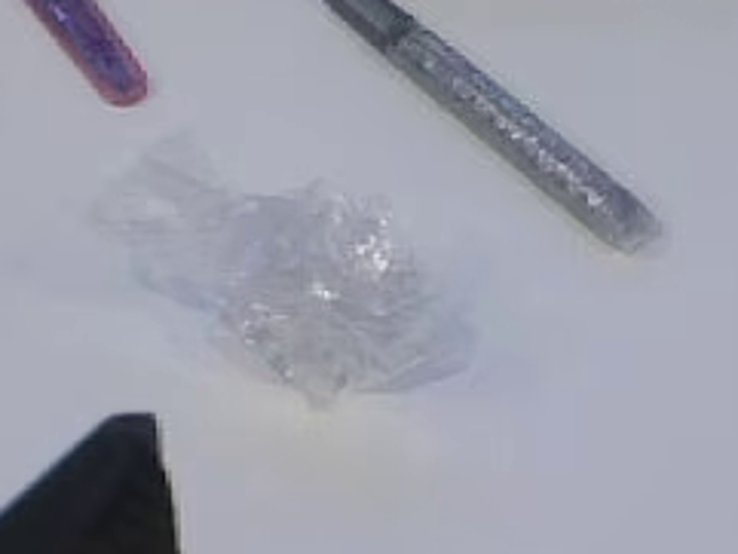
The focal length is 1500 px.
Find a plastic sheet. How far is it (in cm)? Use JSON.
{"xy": [289, 267], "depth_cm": 40.0}
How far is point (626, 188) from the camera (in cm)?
41.7
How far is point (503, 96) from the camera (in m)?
0.42
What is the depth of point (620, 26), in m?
0.45
